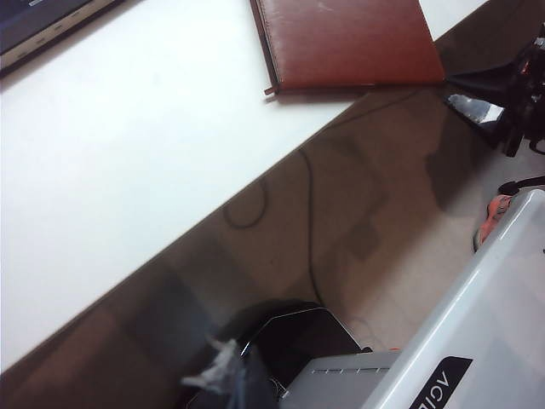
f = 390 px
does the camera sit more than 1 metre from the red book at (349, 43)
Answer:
no
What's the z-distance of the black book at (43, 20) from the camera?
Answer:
about 0.31 metres
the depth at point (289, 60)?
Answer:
about 0.39 metres
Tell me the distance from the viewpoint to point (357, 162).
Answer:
about 1.34 metres
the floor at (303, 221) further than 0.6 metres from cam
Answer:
yes
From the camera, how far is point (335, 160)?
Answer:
about 1.31 metres
